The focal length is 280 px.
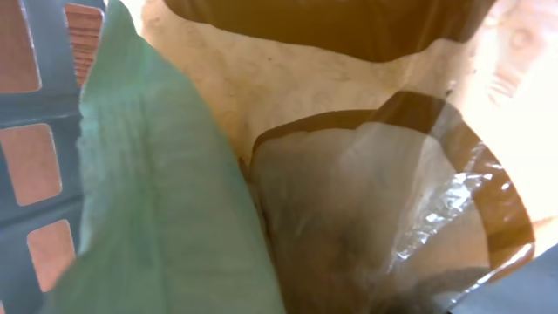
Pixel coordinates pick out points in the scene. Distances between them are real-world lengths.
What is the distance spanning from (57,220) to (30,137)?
0.031 metres

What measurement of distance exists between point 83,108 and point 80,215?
41 millimetres

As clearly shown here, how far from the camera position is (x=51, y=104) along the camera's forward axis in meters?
0.092

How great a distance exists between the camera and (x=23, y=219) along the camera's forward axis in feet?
0.304

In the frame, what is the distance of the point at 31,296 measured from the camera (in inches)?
3.92

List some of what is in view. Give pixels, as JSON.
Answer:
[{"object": "pale green packet", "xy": [166, 192]}]

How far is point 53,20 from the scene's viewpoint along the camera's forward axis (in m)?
0.088

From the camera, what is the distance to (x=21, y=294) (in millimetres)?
97

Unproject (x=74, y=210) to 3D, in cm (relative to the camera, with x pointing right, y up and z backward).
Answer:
(-7.7, -2.0, -10.5)

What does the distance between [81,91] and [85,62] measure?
0.033 ft

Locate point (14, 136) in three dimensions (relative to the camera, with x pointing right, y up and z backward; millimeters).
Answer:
(-81, 6, -86)

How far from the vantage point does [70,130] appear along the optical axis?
0.099m

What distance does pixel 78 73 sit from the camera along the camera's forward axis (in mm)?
97

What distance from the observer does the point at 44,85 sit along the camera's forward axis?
9.0 centimetres
